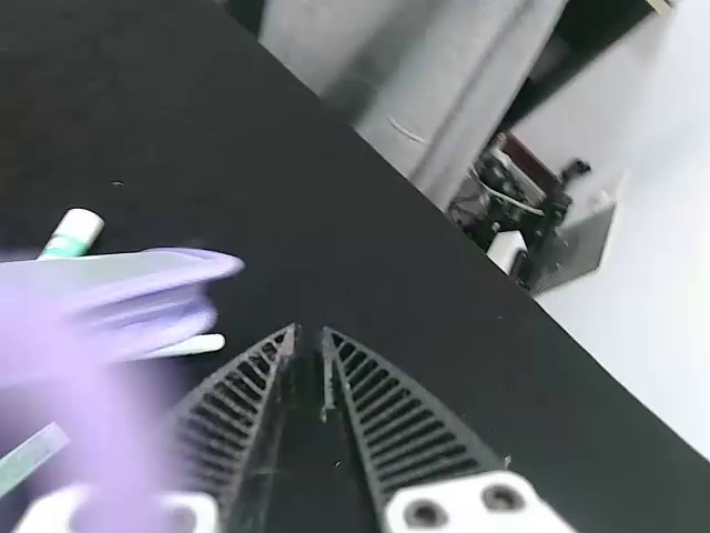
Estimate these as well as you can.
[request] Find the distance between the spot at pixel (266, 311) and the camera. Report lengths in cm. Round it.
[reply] 39 cm
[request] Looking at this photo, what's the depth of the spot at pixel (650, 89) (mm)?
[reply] 1371 mm
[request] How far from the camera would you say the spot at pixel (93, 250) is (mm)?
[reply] 355 mm
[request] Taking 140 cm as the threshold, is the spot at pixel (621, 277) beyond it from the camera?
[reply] no
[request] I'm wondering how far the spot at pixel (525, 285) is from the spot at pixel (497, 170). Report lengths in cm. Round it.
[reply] 50 cm
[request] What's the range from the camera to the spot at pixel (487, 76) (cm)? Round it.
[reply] 63 cm
